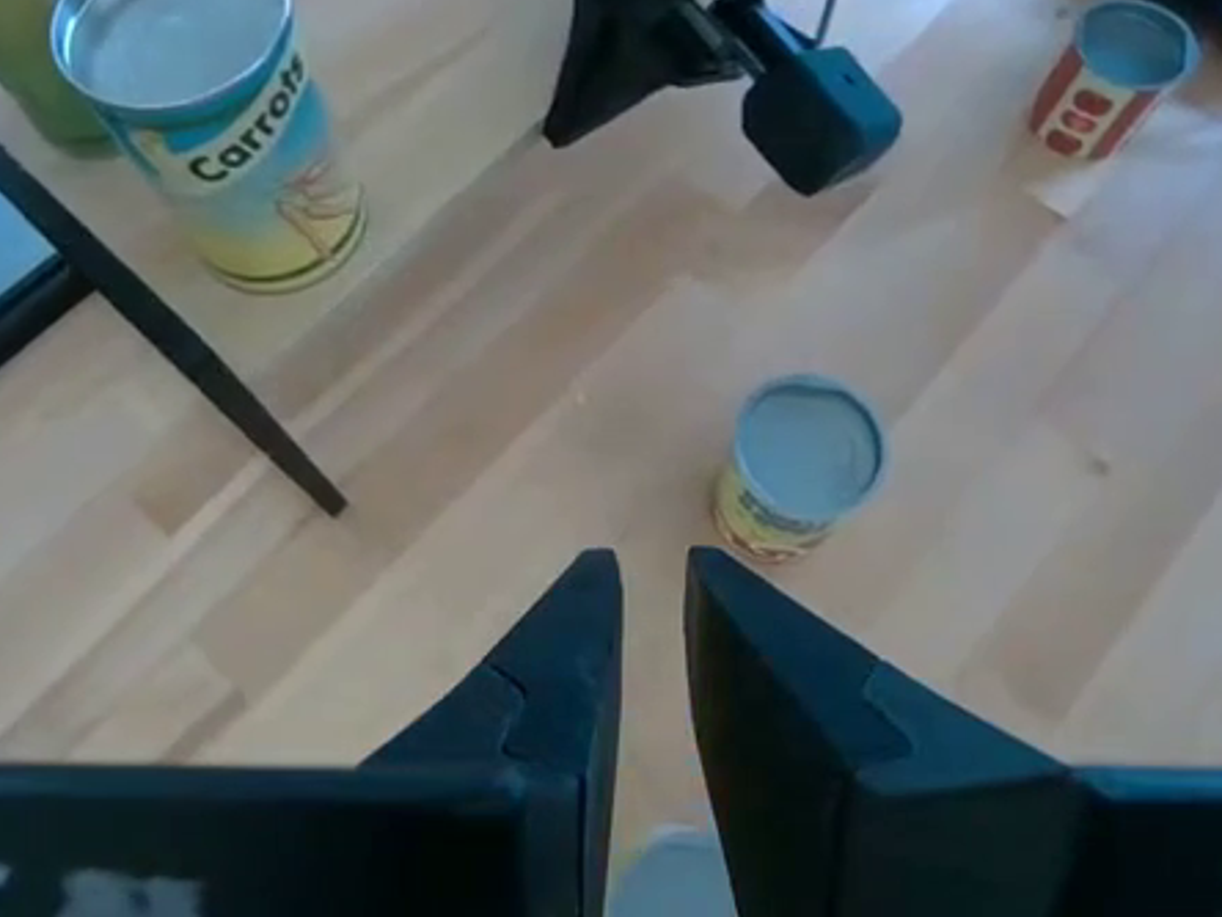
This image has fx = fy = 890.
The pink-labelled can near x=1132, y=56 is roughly 57 mm across.
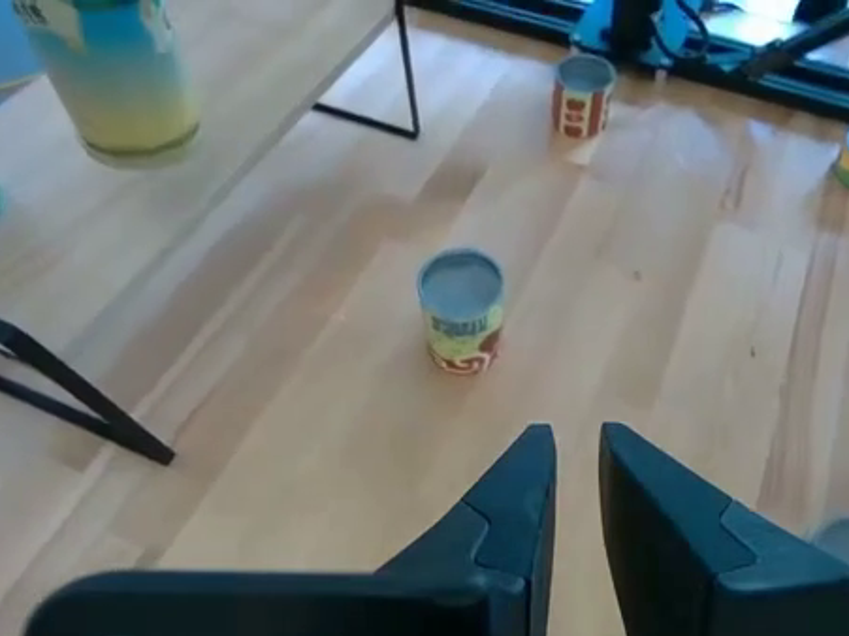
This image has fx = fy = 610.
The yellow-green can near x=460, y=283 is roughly 56 mm across.
